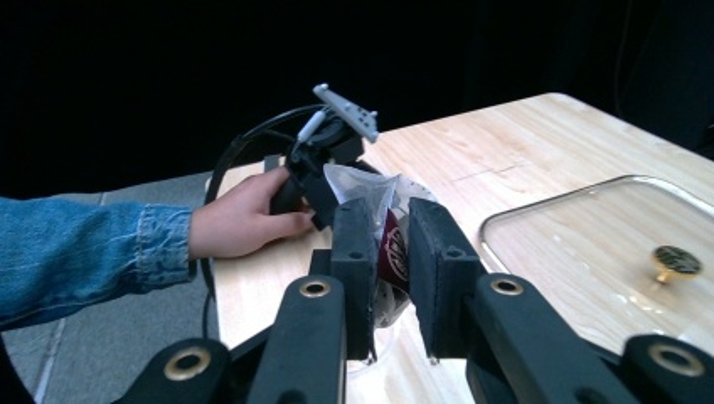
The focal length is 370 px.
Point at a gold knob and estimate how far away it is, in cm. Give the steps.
Pixel: (677, 265)
Endpoints: (655, 265), (696, 258)
Size in pixels = sqrt((696 - 655)^2 + (265 - 258)^2) = 42 px
True size ≈ 3.4 cm
Depth = focal length * true size / size in pixels = 370 * 3.4 / 42 = 30.0 cm
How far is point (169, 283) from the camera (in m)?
0.337
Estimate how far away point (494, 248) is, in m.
0.361
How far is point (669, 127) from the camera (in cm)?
130.1
